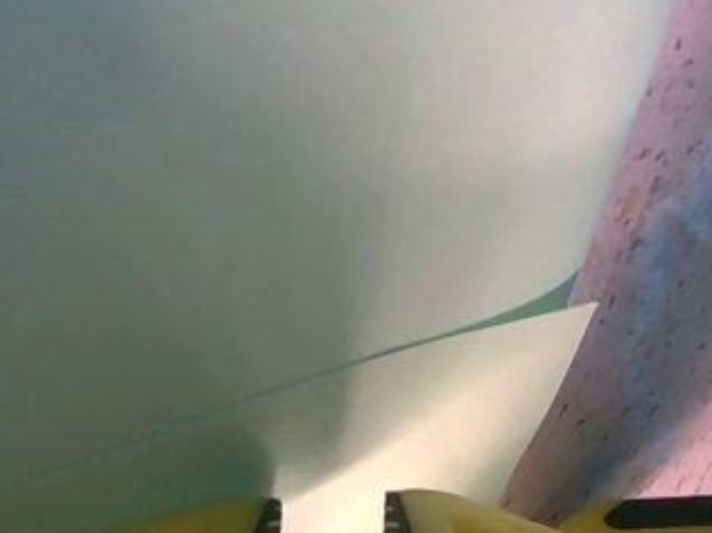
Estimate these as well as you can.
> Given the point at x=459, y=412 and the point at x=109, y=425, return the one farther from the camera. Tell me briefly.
The more distant is the point at x=459, y=412.
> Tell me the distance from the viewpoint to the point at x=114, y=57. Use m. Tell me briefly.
0.057 meters from the camera.
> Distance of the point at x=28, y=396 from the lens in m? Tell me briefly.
Depth: 0.066 meters.
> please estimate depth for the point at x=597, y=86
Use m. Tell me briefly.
Looks like 0.101 meters.
